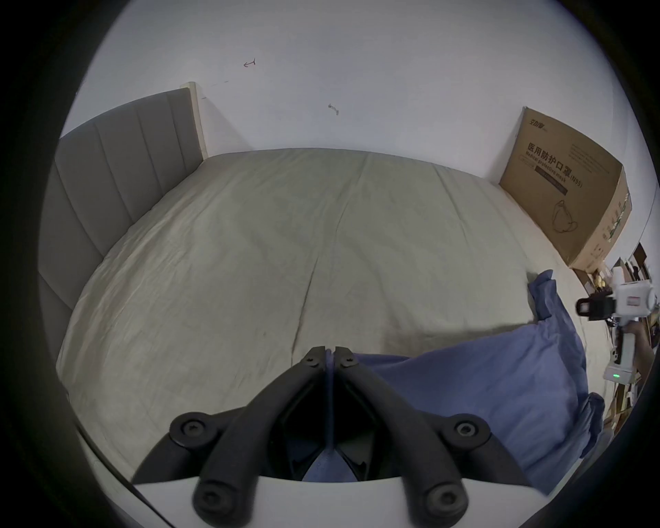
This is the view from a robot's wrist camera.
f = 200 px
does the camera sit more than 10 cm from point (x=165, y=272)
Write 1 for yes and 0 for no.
1

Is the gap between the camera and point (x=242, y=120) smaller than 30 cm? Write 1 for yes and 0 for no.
0

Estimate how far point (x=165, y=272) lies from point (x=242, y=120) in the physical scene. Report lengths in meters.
That's roughly 0.725 m.

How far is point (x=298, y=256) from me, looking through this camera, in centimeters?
The depth is 29.4 cm.

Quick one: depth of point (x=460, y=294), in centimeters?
The depth is 25.8 cm.

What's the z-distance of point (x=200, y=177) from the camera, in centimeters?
Roughly 52.9 cm from the viewpoint.

